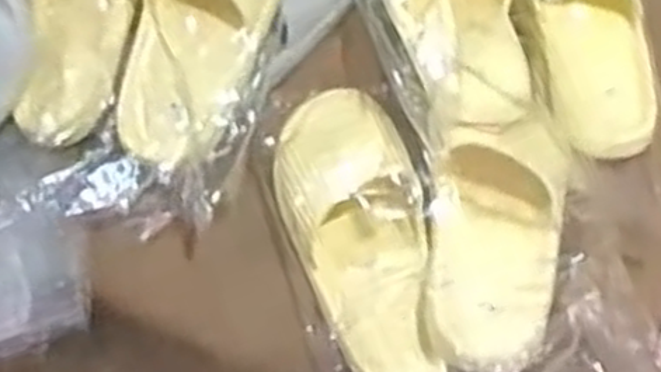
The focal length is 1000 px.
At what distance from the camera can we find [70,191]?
29.84 inches

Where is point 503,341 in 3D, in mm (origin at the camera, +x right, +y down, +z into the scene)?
(117, 106, 670)

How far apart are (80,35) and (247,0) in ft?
0.429

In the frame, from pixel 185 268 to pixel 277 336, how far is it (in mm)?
86

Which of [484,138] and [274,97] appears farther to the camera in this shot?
[274,97]

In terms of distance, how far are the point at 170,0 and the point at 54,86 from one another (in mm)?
113

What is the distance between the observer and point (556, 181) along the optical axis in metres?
0.731

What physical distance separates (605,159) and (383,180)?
179mm

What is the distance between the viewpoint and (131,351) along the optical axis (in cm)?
73.5

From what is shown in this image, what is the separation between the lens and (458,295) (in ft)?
2.213

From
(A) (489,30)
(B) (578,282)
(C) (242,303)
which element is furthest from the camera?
(C) (242,303)

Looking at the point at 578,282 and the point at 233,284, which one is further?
the point at 233,284

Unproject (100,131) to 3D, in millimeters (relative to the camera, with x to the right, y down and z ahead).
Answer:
(-176, -41, 799)

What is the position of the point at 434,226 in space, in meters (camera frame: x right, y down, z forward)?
(0.072, 0.028, 0.693)

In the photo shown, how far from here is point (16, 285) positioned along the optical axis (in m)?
0.775

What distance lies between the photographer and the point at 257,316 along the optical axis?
770 mm

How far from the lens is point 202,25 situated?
0.771 m

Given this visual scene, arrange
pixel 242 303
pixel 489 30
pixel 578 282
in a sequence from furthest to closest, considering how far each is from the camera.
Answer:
pixel 242 303 → pixel 489 30 → pixel 578 282

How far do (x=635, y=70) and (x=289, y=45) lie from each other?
283 millimetres

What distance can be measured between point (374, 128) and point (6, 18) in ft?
0.997

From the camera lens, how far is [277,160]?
78.8cm

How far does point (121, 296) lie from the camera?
30.36 inches

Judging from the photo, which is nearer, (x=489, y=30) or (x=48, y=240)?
(x=489, y=30)
